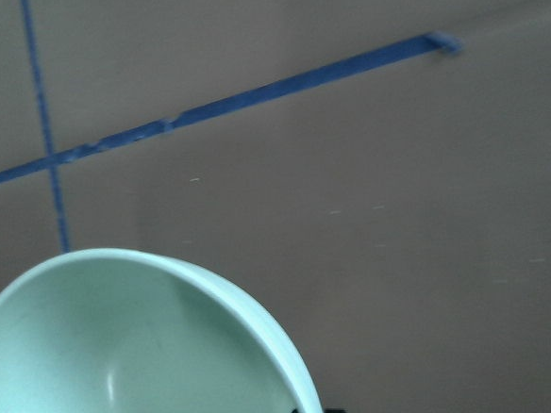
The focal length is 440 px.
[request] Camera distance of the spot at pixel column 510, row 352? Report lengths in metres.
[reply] 0.217 metres.
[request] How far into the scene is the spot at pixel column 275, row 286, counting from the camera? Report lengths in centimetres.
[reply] 27.5 centimetres.
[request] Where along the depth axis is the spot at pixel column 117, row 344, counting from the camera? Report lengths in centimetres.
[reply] 19.9 centimetres.
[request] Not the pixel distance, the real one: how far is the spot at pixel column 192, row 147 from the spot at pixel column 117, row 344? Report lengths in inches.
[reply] 5.7 inches.
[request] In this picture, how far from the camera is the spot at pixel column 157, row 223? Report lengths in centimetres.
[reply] 31.6 centimetres.
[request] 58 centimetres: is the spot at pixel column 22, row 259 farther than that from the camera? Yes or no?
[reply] No.
